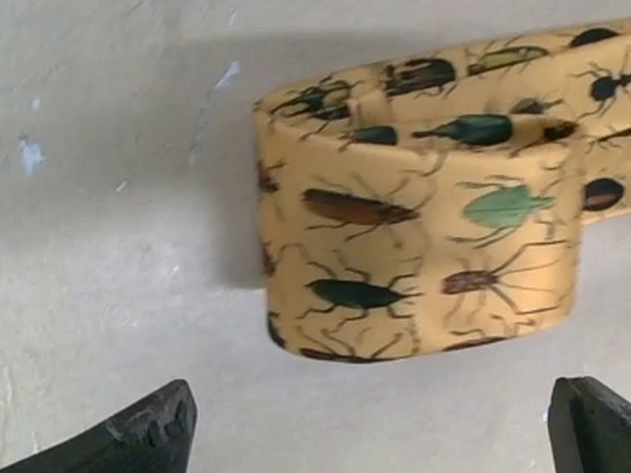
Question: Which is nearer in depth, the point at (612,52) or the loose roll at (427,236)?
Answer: The loose roll at (427,236) is the nearer one.

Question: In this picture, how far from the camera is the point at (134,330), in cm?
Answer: The depth is 21.9 cm.

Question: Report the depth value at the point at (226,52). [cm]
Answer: Close to 20.8 cm.

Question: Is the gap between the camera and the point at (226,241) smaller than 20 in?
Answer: Yes.

